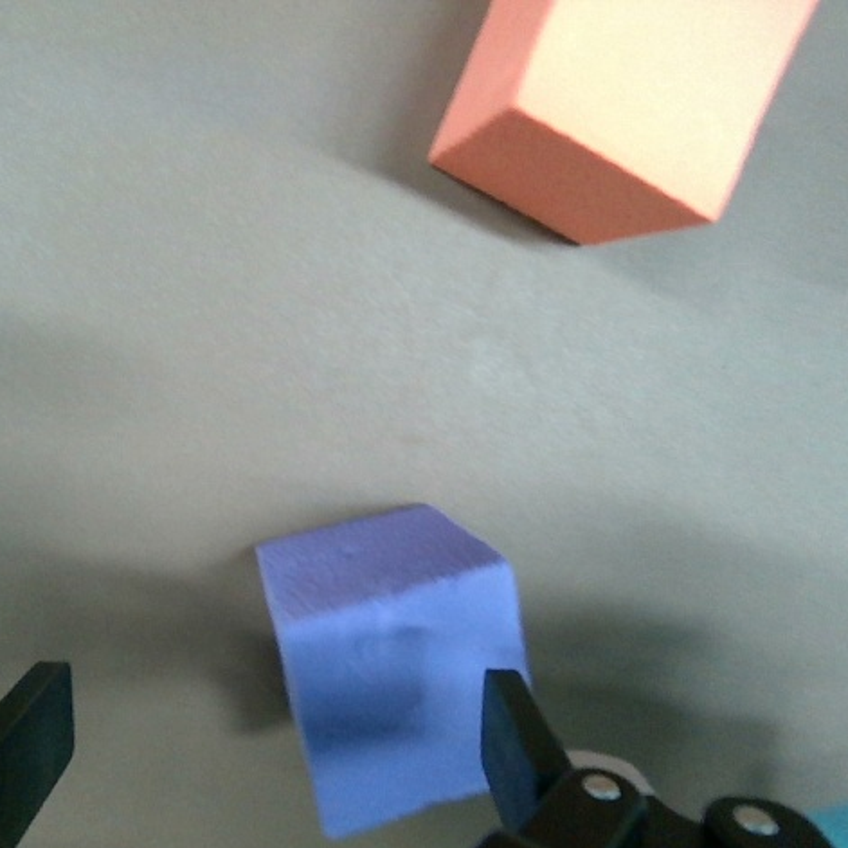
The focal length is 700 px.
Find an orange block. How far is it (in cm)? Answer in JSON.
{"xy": [623, 108], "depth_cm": 15.7}
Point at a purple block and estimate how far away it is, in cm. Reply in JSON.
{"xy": [391, 685], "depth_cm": 16.1}
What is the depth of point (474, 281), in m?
0.22
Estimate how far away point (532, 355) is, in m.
0.23
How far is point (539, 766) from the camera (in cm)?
11.5
